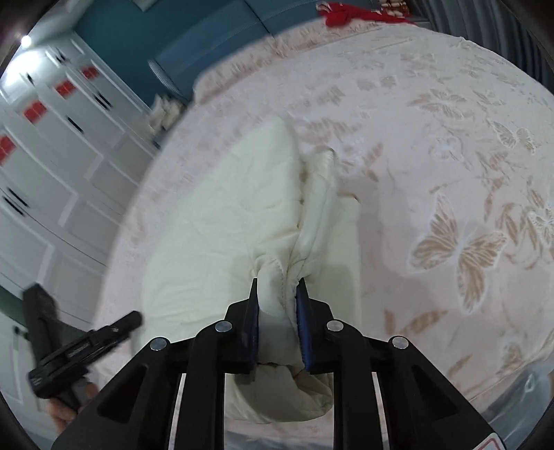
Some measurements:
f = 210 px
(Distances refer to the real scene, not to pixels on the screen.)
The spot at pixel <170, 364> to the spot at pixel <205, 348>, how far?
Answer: 1.5 centimetres.
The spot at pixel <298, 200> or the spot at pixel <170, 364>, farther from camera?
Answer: The spot at pixel <298, 200>.
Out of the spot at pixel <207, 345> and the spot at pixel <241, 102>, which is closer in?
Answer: The spot at pixel <207, 345>.
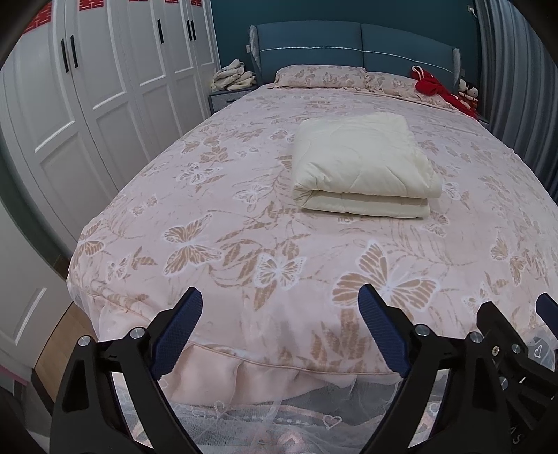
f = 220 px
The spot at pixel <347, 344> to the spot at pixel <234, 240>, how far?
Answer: 22.3 centimetres.
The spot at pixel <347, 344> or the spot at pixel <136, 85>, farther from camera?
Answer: The spot at pixel <136, 85>.
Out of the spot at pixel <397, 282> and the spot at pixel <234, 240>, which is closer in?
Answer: The spot at pixel <397, 282>.
